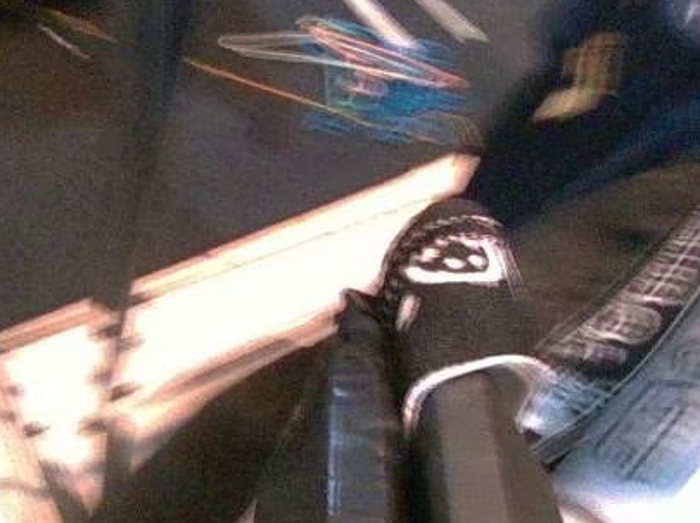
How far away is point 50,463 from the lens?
776mm

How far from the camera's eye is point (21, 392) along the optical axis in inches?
31.75

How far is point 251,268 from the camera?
39.14 inches

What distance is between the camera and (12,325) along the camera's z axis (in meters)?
0.847
